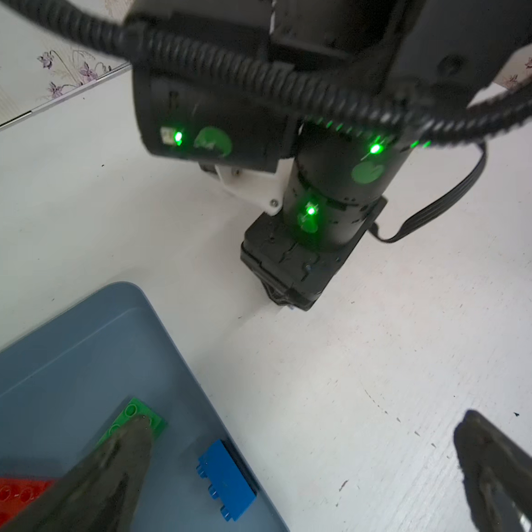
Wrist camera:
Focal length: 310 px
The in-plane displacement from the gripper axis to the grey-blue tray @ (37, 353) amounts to 24.1 cm left and 11.3 cm down.
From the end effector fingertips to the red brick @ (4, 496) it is 27.9 cm.
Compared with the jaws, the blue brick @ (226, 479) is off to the left.
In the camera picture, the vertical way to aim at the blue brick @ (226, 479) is down.
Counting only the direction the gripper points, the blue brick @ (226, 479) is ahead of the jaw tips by 6.9 cm.
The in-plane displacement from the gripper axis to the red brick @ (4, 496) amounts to 22.0 cm left and 16.1 cm down.
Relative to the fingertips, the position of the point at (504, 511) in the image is lower.
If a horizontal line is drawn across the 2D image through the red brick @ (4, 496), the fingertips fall above it.
